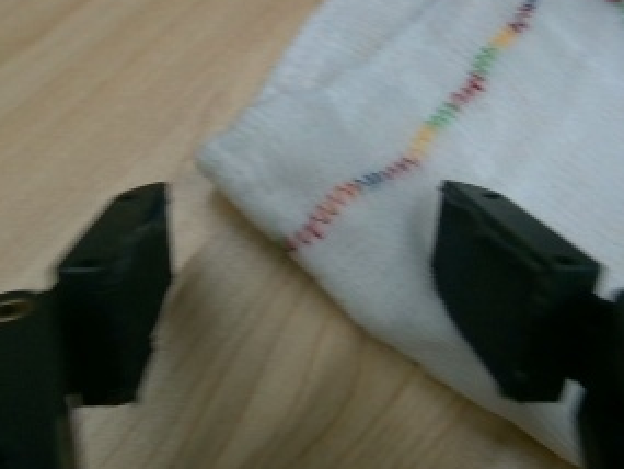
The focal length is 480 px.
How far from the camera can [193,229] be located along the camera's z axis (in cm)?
11.4

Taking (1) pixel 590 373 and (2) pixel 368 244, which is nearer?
(1) pixel 590 373

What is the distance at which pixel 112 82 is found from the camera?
5.05 inches

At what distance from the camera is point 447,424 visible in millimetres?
103

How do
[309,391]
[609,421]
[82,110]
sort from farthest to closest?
[82,110]
[309,391]
[609,421]

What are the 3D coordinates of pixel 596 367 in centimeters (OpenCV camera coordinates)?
(4.0, 1.9, 7.1)

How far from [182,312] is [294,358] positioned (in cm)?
2.7

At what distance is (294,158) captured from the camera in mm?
109

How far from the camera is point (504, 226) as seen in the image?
0.262 ft

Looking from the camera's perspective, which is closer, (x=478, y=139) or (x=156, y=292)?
(x=156, y=292)

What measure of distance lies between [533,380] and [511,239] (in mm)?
22

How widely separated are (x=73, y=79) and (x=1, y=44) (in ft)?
0.088

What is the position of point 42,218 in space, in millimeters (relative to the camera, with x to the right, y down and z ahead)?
(-67, -4, 112)

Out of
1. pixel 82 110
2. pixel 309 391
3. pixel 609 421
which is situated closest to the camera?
pixel 609 421

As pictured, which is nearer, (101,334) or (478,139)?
(101,334)

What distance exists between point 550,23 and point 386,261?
95 mm

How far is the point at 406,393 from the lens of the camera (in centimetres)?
10.4

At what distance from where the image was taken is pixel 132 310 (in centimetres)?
7.1

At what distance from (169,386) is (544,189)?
10.0 cm

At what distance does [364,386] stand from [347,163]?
0.051 metres

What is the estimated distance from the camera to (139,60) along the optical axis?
0.132 meters

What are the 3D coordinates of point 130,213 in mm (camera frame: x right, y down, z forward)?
(-32, -4, 81)

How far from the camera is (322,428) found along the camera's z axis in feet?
0.329
